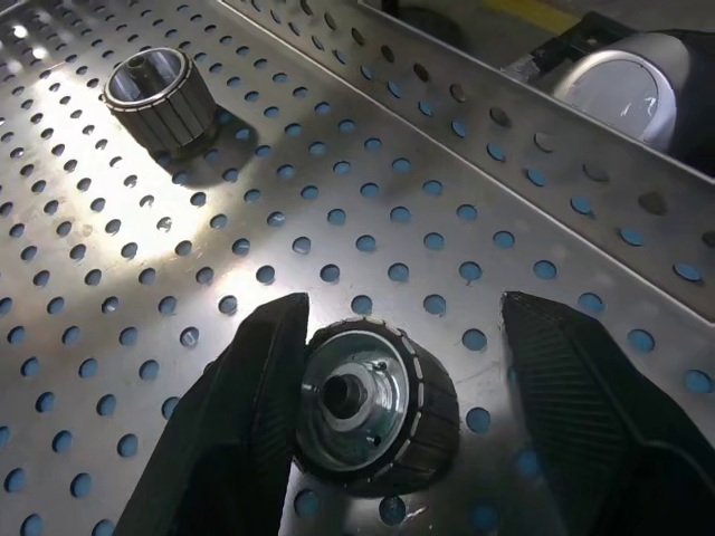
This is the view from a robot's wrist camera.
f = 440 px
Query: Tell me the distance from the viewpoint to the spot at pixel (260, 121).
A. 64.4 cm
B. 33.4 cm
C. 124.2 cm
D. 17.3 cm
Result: D.
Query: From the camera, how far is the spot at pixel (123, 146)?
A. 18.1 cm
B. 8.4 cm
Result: A.
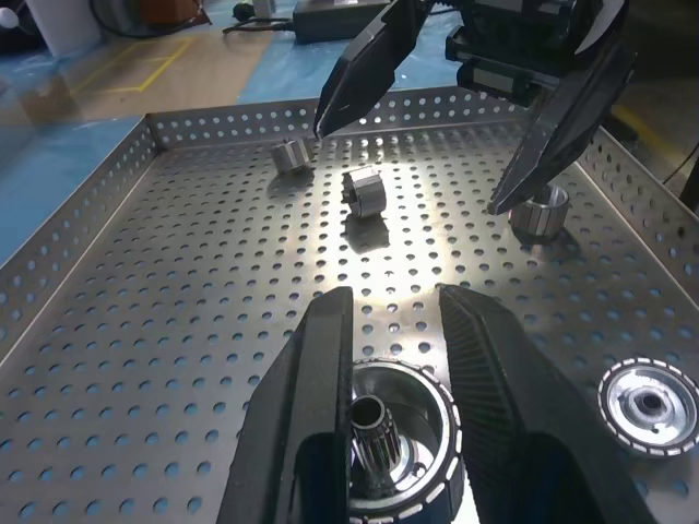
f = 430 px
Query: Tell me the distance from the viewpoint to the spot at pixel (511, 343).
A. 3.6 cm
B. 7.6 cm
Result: B.
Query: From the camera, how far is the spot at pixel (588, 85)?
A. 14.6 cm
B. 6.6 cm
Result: A.
